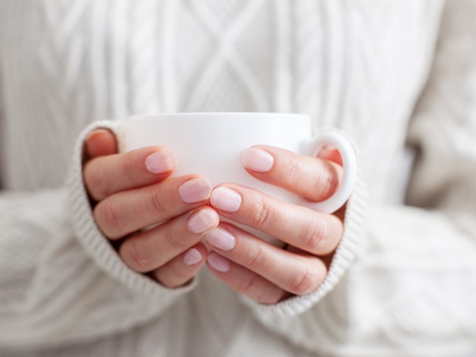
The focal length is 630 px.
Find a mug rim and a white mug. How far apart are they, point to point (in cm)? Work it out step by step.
Mug rim: pixel (218, 115), depth ≈ 27.5 cm
White mug: pixel (238, 135), depth ≈ 27.8 cm
Gap in the image plane ≈ 1.2 cm
Depth gap = 27.8 - 27.5 = 0.3 cm
Distance = √(gap in the image plane² + depth gap²) = √(1.2² + 0.3²) = 1.2 cm
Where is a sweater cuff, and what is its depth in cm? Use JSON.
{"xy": [336, 264], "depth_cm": 32.4}
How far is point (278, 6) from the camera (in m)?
0.413
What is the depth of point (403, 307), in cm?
41.8
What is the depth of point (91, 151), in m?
0.331
